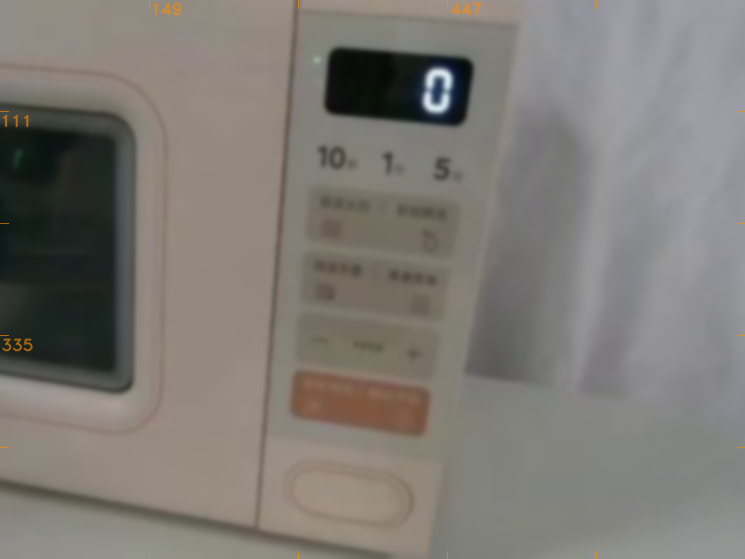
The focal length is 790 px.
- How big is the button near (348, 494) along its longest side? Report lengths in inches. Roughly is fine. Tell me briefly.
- Around 2 inches long.
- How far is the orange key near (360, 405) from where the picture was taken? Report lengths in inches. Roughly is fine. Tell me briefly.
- 13 inches or so.
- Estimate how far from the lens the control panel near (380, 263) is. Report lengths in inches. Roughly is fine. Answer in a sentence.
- The depth is 12 inches.
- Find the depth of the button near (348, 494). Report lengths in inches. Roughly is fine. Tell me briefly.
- Around 14 inches.
